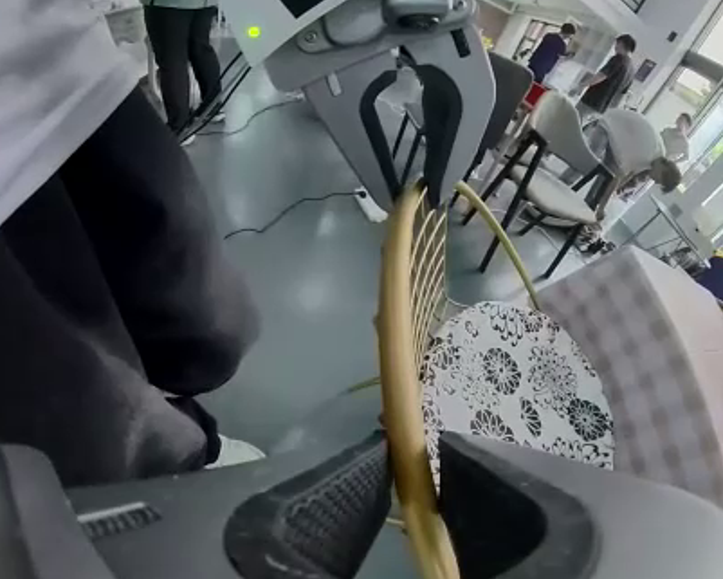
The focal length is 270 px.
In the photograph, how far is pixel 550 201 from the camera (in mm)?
906

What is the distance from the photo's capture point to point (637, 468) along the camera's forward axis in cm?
27.6

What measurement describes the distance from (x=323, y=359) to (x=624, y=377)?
2.615 feet

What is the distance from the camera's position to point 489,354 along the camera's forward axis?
1.346 feet

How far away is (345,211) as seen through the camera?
1259 mm

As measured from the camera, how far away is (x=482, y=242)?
1.347m

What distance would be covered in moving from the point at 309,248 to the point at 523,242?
1.237 metres

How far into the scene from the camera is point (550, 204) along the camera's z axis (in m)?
0.890

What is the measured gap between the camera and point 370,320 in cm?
96.3

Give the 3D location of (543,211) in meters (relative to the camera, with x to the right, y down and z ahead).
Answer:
(0.716, -0.321, 0.912)

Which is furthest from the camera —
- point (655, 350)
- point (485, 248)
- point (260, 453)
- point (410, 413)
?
point (485, 248)

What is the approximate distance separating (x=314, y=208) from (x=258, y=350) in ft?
2.273

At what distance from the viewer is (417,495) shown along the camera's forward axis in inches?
3.65

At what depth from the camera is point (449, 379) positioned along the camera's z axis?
368 mm

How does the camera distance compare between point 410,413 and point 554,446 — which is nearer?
point 410,413

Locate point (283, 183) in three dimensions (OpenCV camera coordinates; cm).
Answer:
(-38.8, -51.7, 129.8)

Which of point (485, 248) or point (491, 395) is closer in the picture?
point (491, 395)

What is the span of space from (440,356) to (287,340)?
1.999ft

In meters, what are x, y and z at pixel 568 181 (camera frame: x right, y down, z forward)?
(1.077, -0.597, 1.131)

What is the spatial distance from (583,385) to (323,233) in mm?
1047

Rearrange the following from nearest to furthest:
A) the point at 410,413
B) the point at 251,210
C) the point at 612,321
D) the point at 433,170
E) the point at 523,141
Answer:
the point at 410,413
the point at 433,170
the point at 612,321
the point at 523,141
the point at 251,210

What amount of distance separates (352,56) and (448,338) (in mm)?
370

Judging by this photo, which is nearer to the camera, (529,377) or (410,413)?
(410,413)
